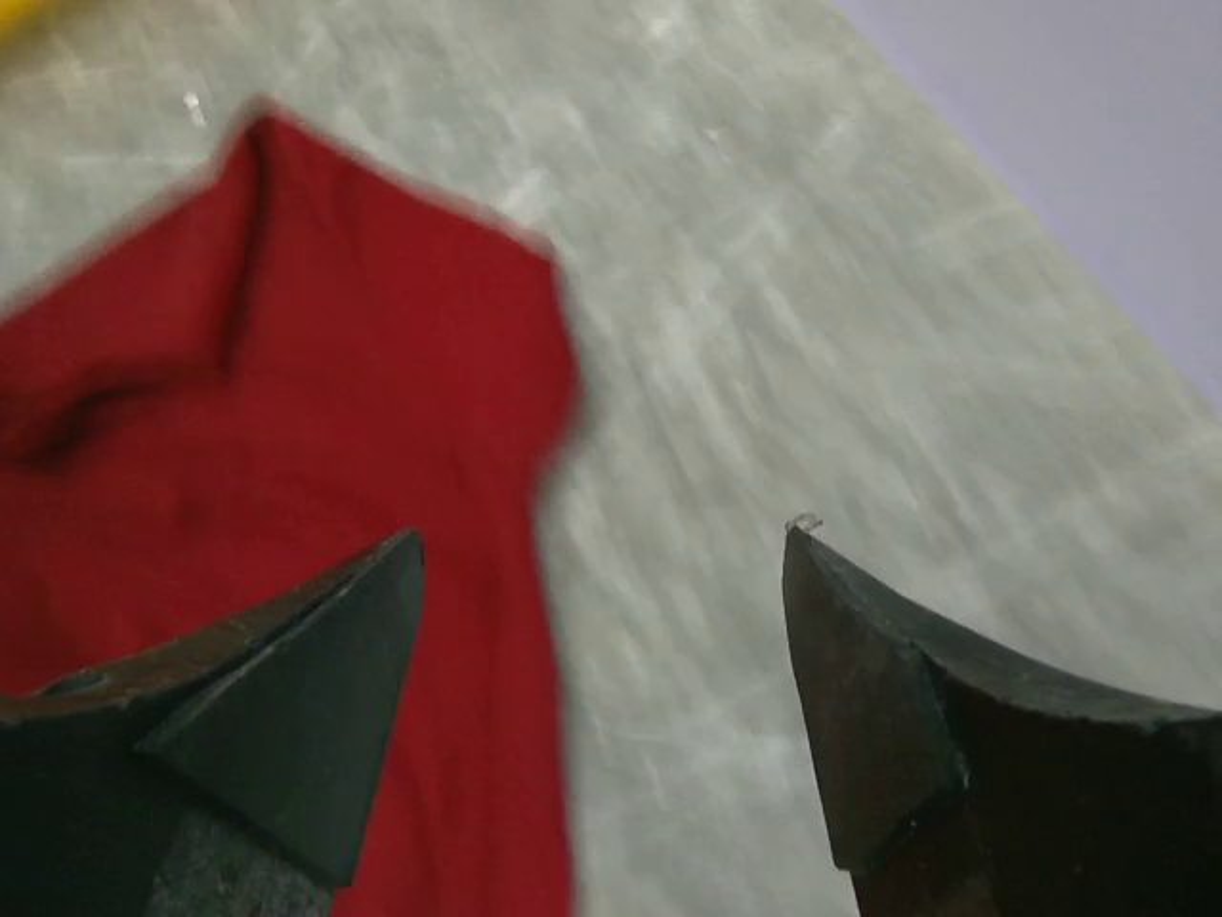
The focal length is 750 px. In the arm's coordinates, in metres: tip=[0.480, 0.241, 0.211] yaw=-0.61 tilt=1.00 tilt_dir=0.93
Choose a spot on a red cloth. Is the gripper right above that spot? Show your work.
Red cloth: at (316, 362)
Spot straight below the gripper: (596, 546)
Offset right in the picture: about -0.127 m
Offset up in the picture: about 0.082 m
Picture right, in the arm's axes = (cos(yaw), sin(yaw)) = (cos(-0.61), sin(-0.61)) = (0.820, -0.573)
Picture up, in the arm's axes = (-sin(yaw), cos(yaw)) = (0.573, 0.820)
Move = offset right * picture right + offset up * picture up = -0.127 * (0.820, -0.573) + 0.082 * (0.573, 0.820) = (-0.057, 0.140) m
New position = tip + move = (0.480, 0.241) + (-0.057, 0.140) = (0.423, 0.381) m
Length of the move = sqrt((-0.057)^2 + 0.140^2) = 0.151 m
Lined up (within 0.02 m)? 0.151 >= 0.02, so no
